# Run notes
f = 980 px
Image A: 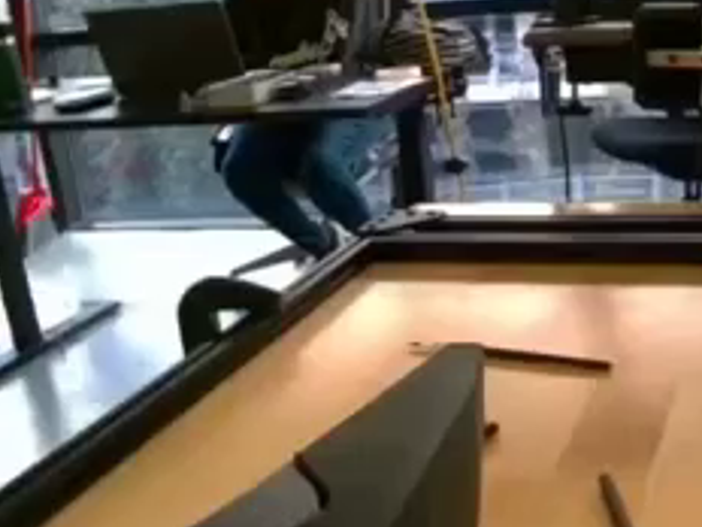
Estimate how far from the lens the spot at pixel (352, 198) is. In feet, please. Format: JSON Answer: {"value_ft": 9.4}
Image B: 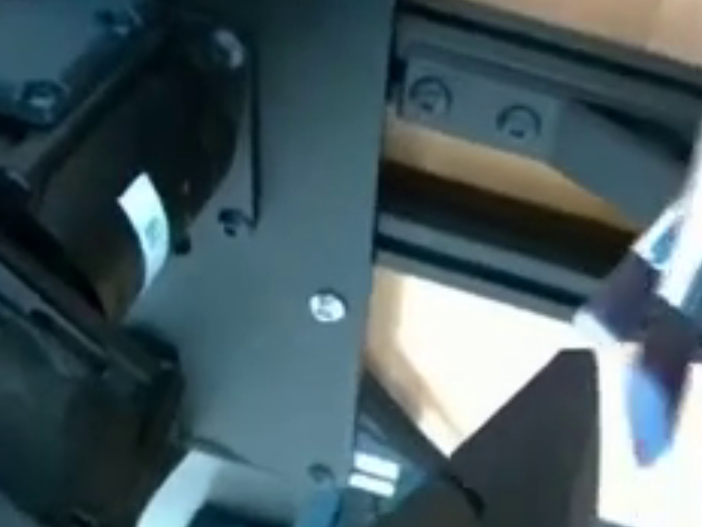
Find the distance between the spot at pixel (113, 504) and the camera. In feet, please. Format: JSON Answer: {"value_ft": 0.5}
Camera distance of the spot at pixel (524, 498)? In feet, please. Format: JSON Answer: {"value_ft": 0.2}
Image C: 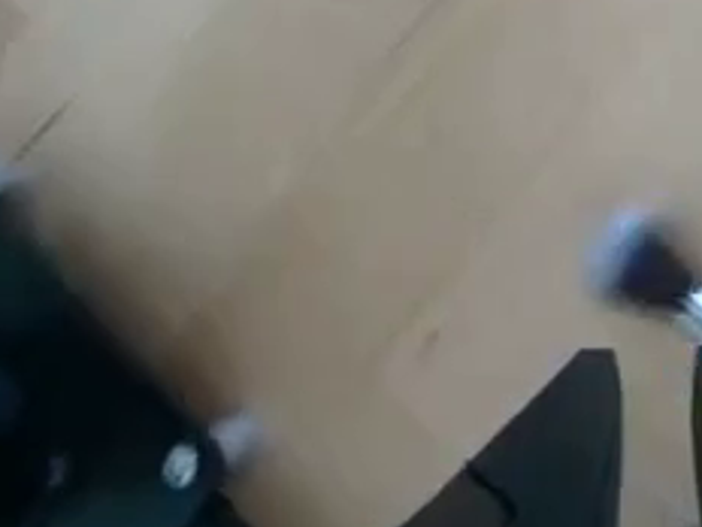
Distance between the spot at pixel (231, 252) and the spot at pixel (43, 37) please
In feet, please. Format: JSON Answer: {"value_ft": 0.3}
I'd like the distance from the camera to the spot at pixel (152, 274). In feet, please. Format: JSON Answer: {"value_ft": 0.9}
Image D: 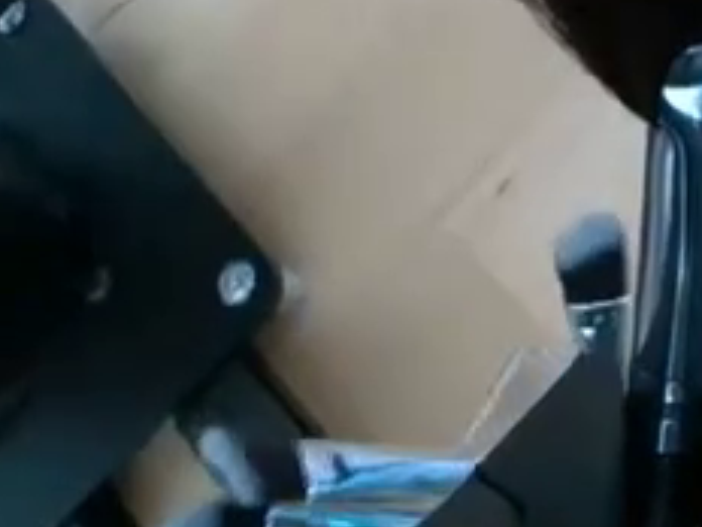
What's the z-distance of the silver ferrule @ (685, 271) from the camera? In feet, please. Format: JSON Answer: {"value_ft": 0.3}
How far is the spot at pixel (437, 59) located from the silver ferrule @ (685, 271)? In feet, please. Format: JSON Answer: {"value_ft": 0.6}
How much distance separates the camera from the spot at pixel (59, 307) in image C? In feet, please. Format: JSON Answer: {"value_ft": 0.9}
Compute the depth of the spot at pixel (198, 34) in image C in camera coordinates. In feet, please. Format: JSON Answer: {"value_ft": 0.9}
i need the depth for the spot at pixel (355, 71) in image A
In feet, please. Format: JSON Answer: {"value_ft": 8.0}
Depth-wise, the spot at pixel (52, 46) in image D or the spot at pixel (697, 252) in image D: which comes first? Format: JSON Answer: {"value": "spot at pixel (697, 252) in image D"}
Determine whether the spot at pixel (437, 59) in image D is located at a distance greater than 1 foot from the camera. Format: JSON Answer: {"value": false}
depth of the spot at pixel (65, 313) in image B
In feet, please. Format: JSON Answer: {"value_ft": 0.6}
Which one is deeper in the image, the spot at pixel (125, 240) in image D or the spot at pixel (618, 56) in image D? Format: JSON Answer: {"value": "spot at pixel (125, 240) in image D"}
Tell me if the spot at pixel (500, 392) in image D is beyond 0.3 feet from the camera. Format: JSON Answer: {"value": true}
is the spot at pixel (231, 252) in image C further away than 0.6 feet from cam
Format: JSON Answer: {"value": true}
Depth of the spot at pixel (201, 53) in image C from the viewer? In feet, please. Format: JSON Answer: {"value_ft": 0.9}
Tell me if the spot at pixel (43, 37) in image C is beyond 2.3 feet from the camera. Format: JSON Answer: {"value": false}
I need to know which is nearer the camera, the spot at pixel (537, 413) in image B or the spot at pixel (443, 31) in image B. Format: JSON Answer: {"value": "spot at pixel (537, 413) in image B"}
